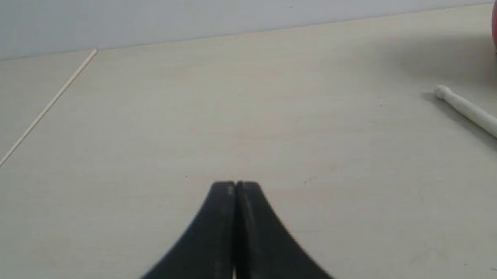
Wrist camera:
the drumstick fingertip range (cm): 36.5
